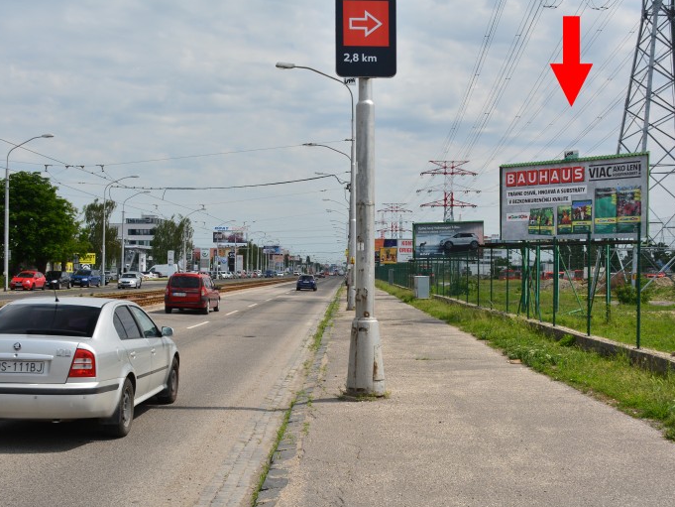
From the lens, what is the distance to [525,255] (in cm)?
2351

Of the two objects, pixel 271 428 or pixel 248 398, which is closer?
pixel 271 428

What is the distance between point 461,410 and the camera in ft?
30.3

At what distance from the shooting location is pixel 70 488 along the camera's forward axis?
6.08 meters

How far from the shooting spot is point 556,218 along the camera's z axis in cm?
2786

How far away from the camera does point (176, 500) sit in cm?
591

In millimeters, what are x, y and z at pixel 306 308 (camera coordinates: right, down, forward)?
(-1542, 2739, 39263)

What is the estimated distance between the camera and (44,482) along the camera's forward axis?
6.23 m

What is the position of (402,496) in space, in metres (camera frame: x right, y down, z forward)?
(0.48, 1.80, 5.78)

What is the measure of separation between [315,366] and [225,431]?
582cm

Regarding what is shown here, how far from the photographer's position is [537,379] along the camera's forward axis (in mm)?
11737

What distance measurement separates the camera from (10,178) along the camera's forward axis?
7299 cm

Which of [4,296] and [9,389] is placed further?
[4,296]

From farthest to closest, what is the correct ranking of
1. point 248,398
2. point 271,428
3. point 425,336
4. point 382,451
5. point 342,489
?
point 425,336, point 248,398, point 271,428, point 382,451, point 342,489

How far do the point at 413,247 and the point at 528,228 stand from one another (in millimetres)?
39221

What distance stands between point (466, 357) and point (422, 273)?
45.2 meters

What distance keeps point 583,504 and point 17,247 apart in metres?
74.0

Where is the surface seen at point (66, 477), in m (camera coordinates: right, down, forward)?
(-2.22, 1.84, 6.40)

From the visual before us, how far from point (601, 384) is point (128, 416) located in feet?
20.4

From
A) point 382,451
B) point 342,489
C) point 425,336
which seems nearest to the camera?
point 342,489

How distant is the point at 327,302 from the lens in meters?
47.5

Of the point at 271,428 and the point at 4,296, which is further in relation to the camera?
the point at 4,296

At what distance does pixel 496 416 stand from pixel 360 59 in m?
4.84
